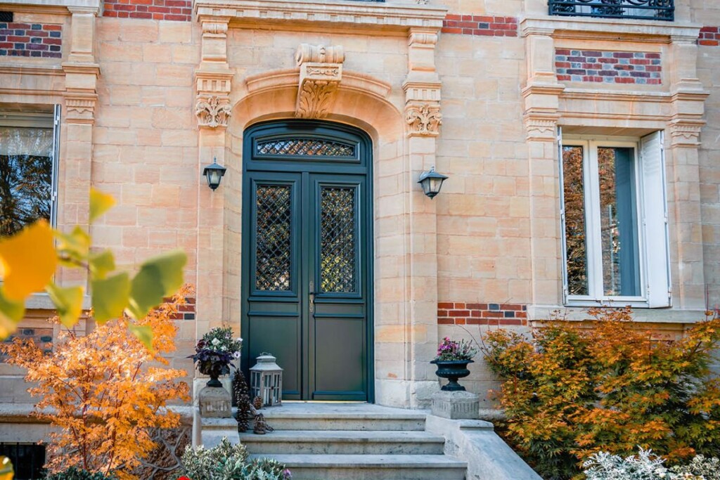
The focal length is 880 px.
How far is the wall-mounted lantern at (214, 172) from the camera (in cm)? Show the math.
Edge pixels: (226, 167), (208, 186)
Actual size: about 25.1 cm
Size in the image = sqrt((226 - 208)^2 + (186 - 167)^2) = 26 px
Distance from the camera = focal length * actual size / size in the image = 880 * 25.1 / 26 = 849.5 cm
